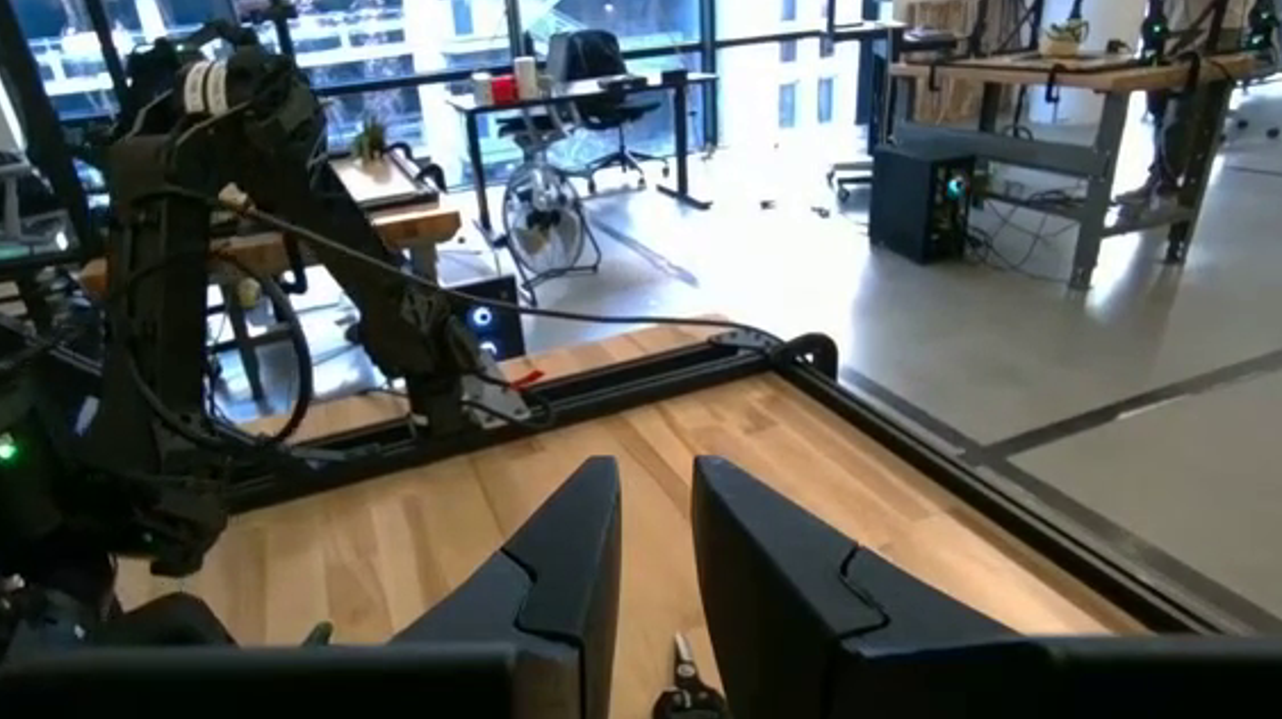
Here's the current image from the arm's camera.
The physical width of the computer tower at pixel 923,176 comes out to forty-one centimetres.
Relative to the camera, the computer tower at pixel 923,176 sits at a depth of three hundred thirty-one centimetres.
